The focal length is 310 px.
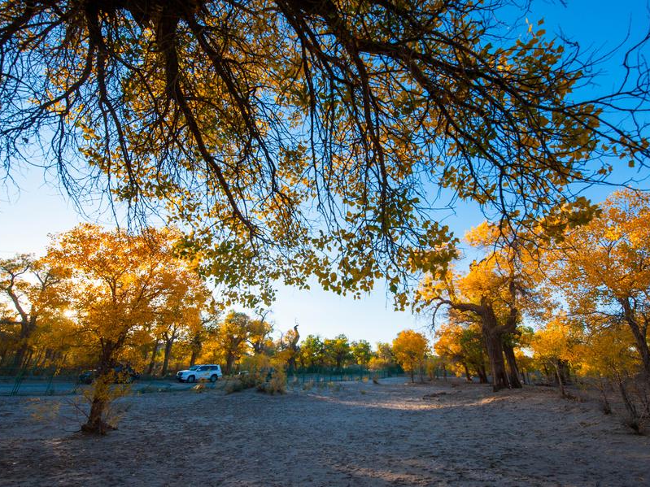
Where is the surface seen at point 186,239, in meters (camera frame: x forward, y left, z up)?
(5.11, 2.27, 0.06)

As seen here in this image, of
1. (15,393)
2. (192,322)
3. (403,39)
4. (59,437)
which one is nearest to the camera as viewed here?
(403,39)

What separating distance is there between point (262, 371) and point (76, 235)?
1485 centimetres

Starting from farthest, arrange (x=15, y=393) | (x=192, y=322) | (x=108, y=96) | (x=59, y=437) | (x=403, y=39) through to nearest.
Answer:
(x=15, y=393) → (x=192, y=322) → (x=59, y=437) → (x=108, y=96) → (x=403, y=39)

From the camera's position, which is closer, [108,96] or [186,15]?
[186,15]

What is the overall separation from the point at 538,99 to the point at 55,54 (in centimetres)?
518

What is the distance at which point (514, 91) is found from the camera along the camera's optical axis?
9.76 ft

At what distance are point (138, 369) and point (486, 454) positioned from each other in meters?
9.04

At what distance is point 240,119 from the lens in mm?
5054

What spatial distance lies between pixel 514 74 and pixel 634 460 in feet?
25.6

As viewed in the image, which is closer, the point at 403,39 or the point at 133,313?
the point at 403,39

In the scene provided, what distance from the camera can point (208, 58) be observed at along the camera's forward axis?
4353mm

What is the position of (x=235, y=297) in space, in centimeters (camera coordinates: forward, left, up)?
(570, 164, -99)

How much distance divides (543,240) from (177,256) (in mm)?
4929

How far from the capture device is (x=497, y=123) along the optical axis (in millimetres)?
3230

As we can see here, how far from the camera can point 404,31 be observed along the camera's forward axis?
3031mm

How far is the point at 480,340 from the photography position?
26.8 m

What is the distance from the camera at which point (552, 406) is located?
1218 cm

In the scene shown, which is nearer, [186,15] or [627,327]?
[186,15]

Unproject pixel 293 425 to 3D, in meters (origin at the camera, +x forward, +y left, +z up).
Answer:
(10.09, 1.03, -5.93)

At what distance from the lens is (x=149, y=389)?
19.4 m

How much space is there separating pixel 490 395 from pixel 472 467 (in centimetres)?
1379

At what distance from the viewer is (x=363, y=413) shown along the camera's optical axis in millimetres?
13004
